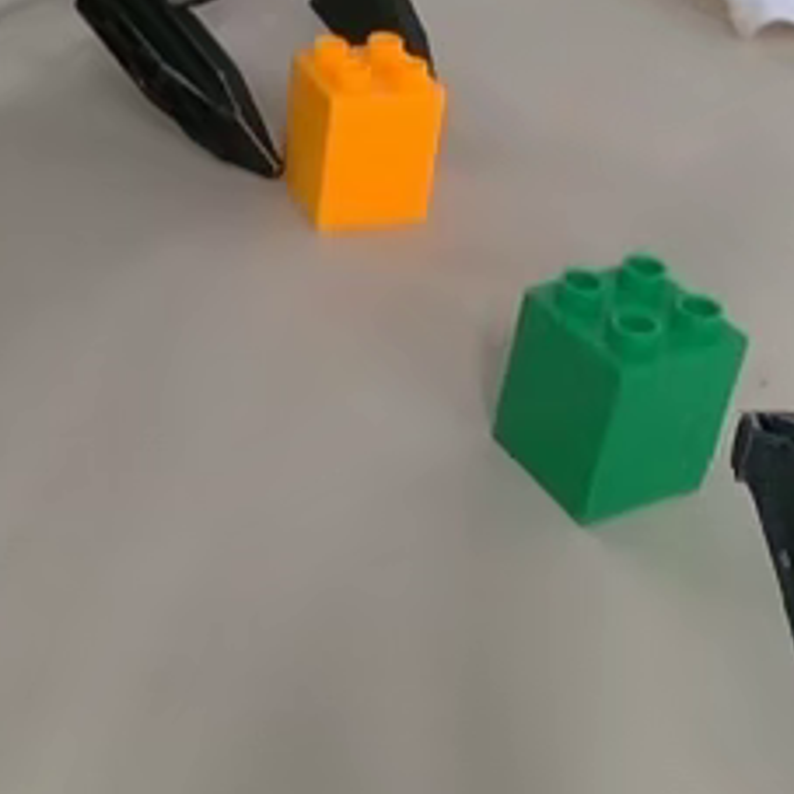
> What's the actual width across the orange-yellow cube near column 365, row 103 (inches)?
1.6 inches
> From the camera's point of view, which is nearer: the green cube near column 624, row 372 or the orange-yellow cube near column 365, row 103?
the green cube
